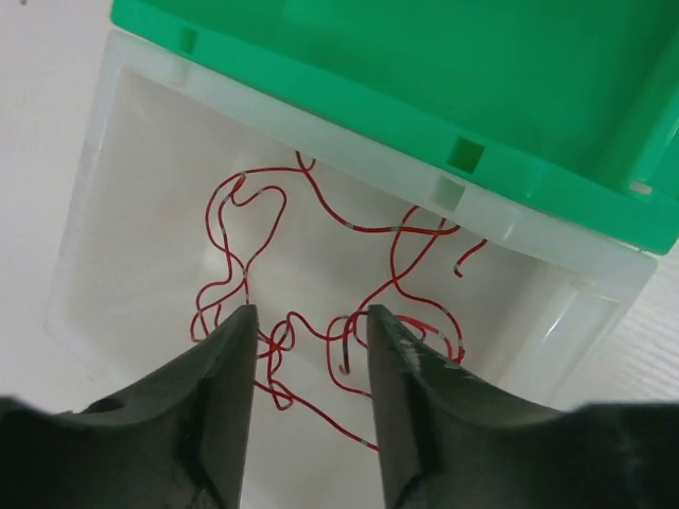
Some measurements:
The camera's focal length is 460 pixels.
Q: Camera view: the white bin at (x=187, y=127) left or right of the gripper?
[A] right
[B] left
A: [B]
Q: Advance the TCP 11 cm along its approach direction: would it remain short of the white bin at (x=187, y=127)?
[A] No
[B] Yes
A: [A]
